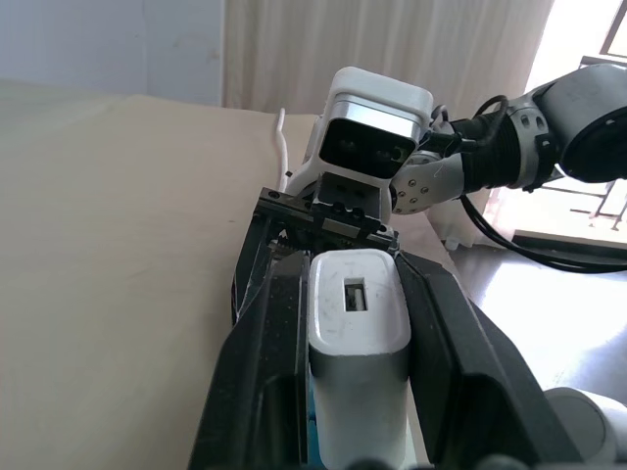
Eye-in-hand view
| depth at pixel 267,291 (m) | 0.080 |
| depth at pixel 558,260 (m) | 0.317 |
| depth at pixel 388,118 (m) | 0.161 |
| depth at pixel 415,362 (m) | 0.076 |
